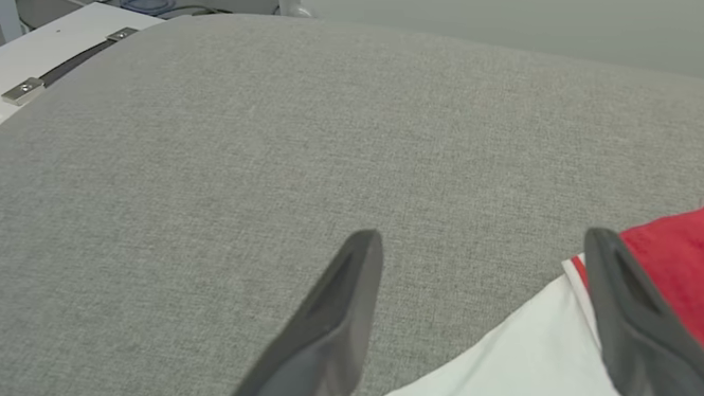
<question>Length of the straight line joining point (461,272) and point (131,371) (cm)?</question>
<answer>About 13.3 cm.</answer>
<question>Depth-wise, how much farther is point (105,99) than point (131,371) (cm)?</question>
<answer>Around 14.7 cm, I think.</answer>
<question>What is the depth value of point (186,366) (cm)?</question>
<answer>Close to 20.7 cm.</answer>
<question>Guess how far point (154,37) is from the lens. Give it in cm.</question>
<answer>That's 42.5 cm.</answer>
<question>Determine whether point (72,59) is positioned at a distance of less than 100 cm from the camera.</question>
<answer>yes</answer>
